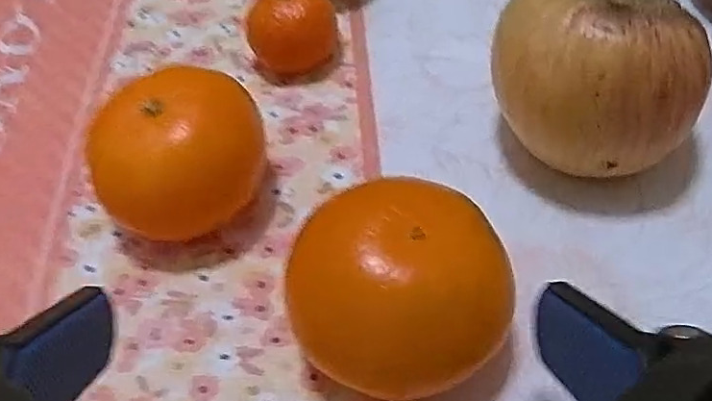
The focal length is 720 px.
I need the width of the large orange at 400,279. about 2.2 in
